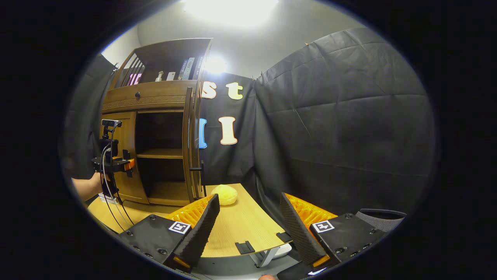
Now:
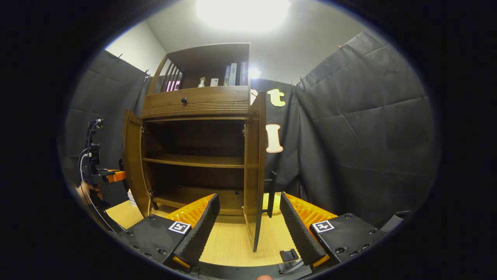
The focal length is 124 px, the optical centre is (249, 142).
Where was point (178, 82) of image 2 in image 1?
[139, 75]
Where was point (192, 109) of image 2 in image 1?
[145, 103]
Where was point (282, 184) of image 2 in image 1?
[238, 176]
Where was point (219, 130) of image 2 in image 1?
[172, 122]
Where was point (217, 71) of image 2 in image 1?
[175, 65]
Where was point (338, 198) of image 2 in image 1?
[293, 190]
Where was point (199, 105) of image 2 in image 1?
[152, 98]
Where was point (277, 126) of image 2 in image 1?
[232, 119]
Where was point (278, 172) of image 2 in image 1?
[234, 163]
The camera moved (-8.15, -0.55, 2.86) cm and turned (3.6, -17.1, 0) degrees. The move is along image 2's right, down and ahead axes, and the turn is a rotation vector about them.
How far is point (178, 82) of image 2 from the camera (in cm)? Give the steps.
Match in image 1: (139, 75)
Lens distortion: too large to triangulate
Depth ~ 77.1 cm
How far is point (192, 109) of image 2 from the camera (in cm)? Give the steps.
Match in image 1: (145, 103)
Lens distortion: too large to triangulate
Depth ~ 47.5 cm
